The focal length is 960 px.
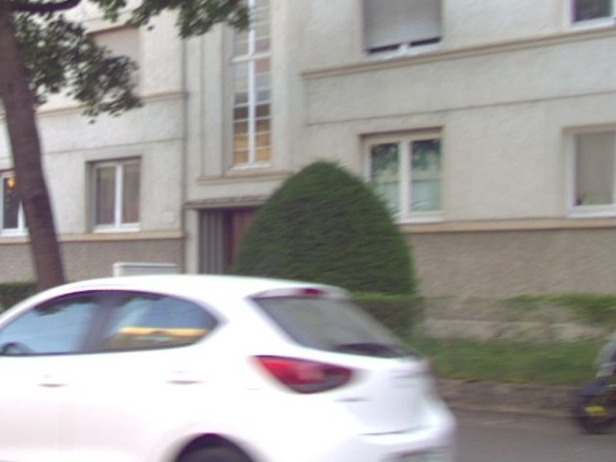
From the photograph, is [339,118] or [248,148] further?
[248,148]

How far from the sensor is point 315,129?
19.4 meters

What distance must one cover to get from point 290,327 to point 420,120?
13919 millimetres

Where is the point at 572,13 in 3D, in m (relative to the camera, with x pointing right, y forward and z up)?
(4.24, 17.63, 3.53)

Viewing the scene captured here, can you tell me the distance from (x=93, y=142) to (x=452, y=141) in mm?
8296

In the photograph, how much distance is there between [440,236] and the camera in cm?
1818

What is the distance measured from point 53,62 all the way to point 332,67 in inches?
221

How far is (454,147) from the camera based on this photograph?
715 inches

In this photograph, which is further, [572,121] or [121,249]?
[121,249]

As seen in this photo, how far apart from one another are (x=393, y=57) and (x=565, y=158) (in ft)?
11.5

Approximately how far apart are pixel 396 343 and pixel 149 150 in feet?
54.4

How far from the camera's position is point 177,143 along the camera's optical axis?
20.9 meters

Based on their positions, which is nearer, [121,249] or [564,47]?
[564,47]

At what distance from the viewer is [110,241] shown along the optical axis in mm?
21523

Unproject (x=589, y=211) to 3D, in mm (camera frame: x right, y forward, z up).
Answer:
(4432, 17319, 299)

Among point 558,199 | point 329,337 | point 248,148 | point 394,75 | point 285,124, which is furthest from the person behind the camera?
point 248,148

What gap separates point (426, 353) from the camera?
5.51 m

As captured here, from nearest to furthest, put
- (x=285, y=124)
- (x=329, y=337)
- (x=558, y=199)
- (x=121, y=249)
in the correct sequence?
(x=329, y=337) → (x=558, y=199) → (x=285, y=124) → (x=121, y=249)

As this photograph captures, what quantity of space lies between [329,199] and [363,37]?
651 centimetres

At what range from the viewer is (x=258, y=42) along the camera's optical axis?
20857 millimetres

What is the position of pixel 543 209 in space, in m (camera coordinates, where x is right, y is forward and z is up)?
(3.76, 17.42, 0.34)

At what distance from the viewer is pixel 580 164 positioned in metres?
17.4

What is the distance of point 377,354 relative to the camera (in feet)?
16.5
